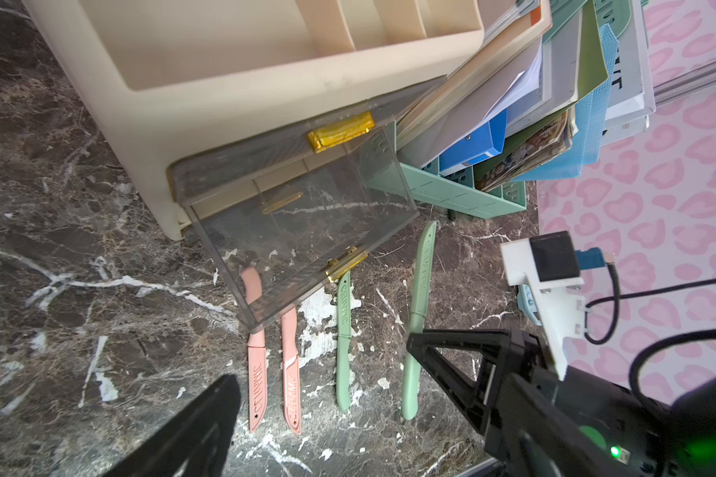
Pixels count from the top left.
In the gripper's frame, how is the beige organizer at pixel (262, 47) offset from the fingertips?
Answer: 4.6 cm to the left, then 10.5 cm up, then 7.6 cm forward
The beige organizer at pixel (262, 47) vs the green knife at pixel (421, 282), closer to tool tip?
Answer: the beige organizer
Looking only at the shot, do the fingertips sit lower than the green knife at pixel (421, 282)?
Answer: yes
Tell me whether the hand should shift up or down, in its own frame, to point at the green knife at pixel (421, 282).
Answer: down
